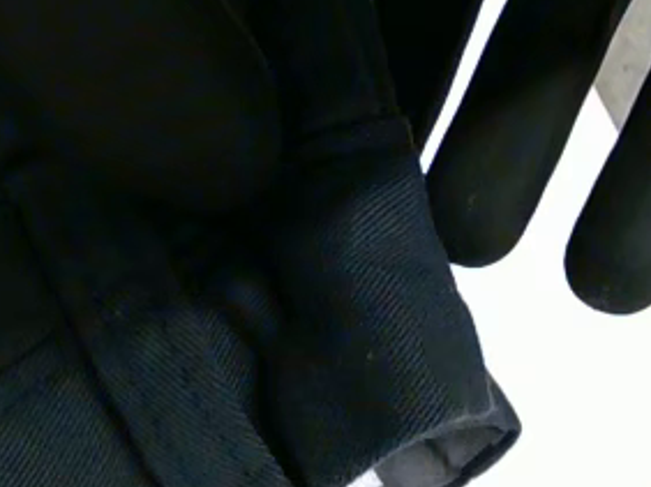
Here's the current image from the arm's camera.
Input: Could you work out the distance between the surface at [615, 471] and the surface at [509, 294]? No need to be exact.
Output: About 9 cm.
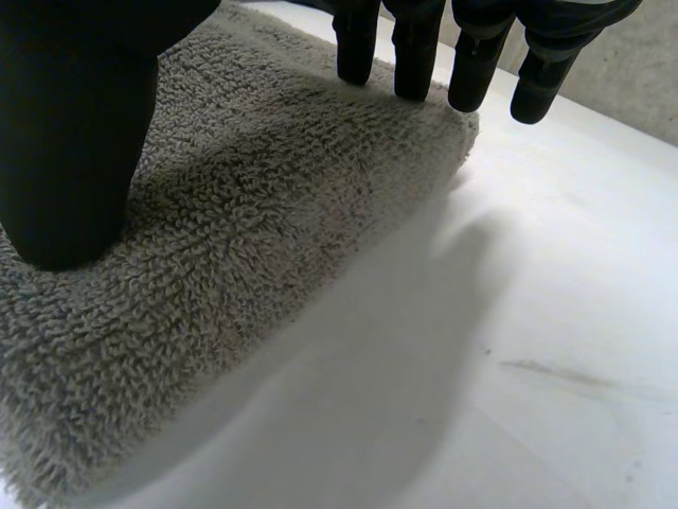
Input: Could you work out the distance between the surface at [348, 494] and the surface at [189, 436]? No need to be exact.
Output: About 4 cm.
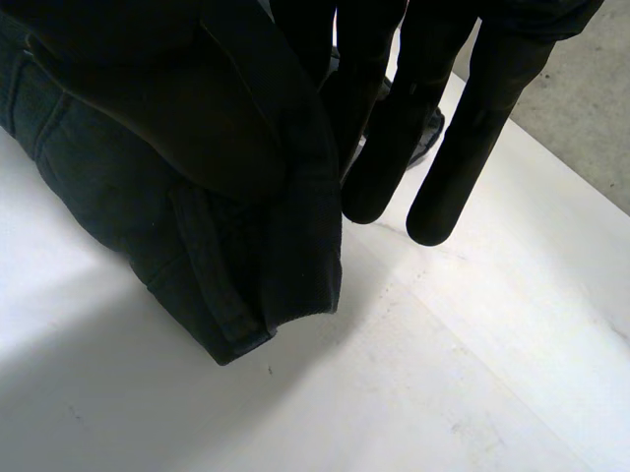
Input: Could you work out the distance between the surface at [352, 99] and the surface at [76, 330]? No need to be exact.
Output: About 12 cm.
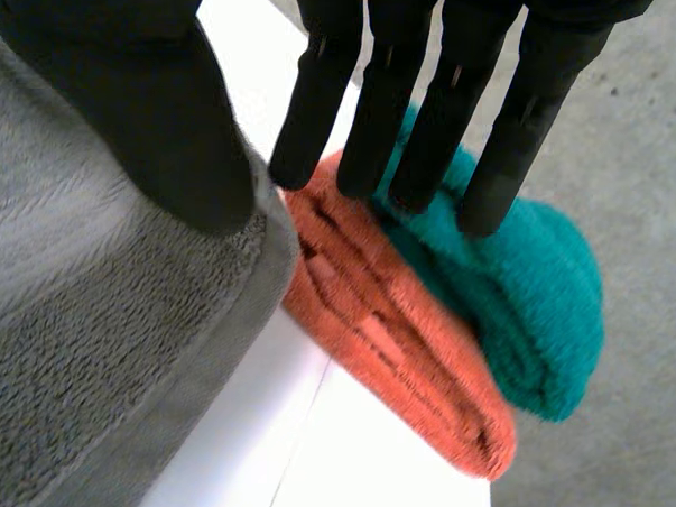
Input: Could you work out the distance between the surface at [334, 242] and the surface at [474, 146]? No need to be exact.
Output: About 42 cm.
